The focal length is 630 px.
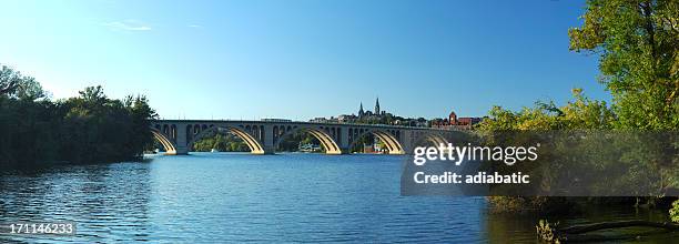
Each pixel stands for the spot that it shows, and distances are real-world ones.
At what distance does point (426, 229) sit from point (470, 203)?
10.8 meters

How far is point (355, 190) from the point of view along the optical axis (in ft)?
156

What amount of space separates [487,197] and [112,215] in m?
20.3

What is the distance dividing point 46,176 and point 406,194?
113 feet

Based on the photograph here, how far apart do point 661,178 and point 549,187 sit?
22.1 feet

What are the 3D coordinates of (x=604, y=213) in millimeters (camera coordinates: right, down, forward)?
(13029, 4507, 31062)

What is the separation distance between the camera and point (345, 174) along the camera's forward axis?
7075 centimetres

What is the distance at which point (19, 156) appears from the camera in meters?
74.1

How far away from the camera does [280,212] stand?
107ft

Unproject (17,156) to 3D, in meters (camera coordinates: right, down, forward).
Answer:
(-37.52, 4.07, 73.44)

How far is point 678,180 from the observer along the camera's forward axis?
61.8 ft

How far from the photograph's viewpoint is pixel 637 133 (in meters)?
22.6

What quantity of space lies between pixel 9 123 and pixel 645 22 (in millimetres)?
66538

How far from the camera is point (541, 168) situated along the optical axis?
29750mm

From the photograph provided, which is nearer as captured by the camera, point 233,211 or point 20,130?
point 233,211

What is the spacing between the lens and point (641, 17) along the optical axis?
23422 mm

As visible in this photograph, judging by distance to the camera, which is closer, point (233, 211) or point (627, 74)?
point (627, 74)

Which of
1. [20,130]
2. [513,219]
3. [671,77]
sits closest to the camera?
[671,77]

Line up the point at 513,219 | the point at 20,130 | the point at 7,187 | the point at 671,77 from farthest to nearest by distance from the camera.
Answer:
the point at 20,130
the point at 7,187
the point at 513,219
the point at 671,77

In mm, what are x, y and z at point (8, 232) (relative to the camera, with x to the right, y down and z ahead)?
(-12747, 4249, 24281)

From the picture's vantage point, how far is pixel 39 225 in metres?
26.4

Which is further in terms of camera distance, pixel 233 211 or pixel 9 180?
pixel 9 180

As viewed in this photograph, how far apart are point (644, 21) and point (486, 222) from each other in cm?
1069
